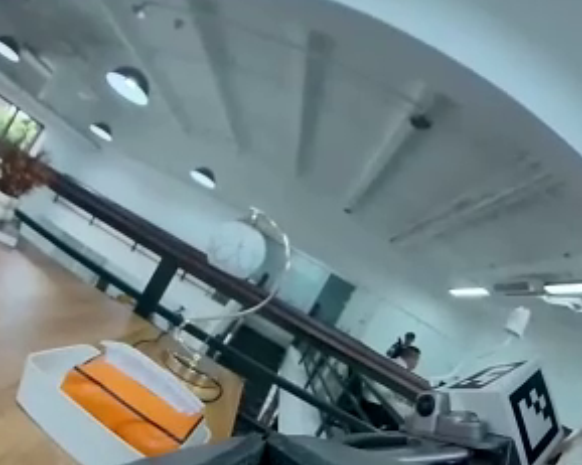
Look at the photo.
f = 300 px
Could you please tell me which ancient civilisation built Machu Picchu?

The Inca civilisation.

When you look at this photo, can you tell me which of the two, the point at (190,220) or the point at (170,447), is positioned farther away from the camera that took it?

point at (190,220)

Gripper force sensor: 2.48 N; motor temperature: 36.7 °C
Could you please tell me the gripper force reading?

The gripper force reading is 2.48 N.

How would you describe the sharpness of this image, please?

Rather soft and slightly blurry.

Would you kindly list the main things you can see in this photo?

I can see a white tray holding an orange item, a table, a lamp with a curved metal stem, a dark railing, hanging ceiling lights, a plant, and a white block with a black-and-white square marker.

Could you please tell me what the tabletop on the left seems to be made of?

The tabletop seems to be made of wood.

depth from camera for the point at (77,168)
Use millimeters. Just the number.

6112

